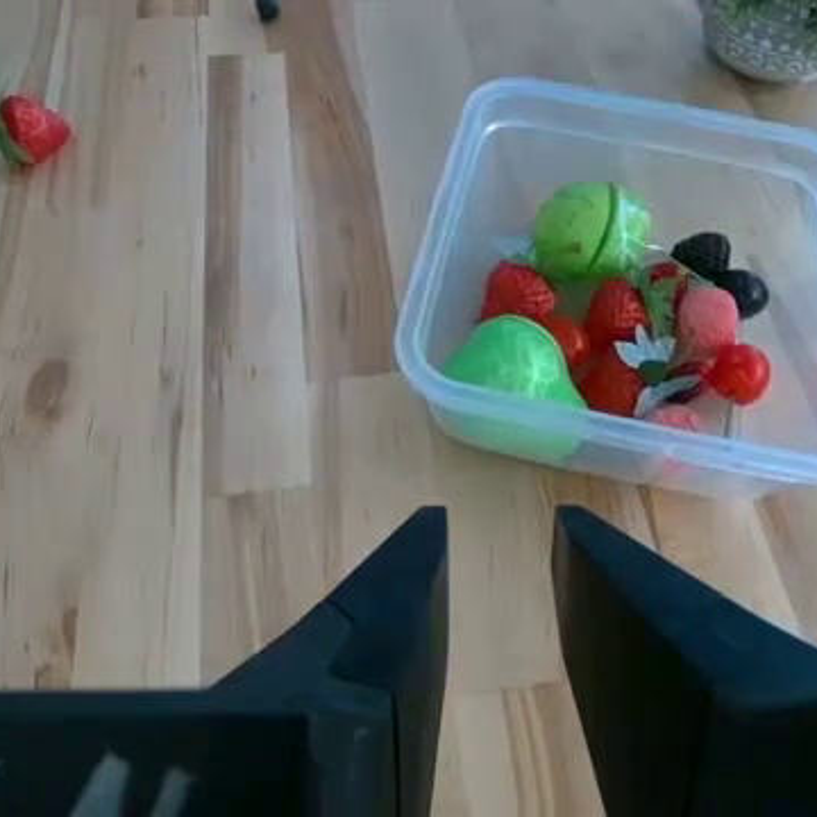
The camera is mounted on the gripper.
In the frame, is the strawberry near [520, 291] to the right or to the left of the red berry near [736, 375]?
Answer:
left
Is a gripper opening of 2 inches wide enough to fit around the red berry? Reply YES or NO.
Answer:
YES
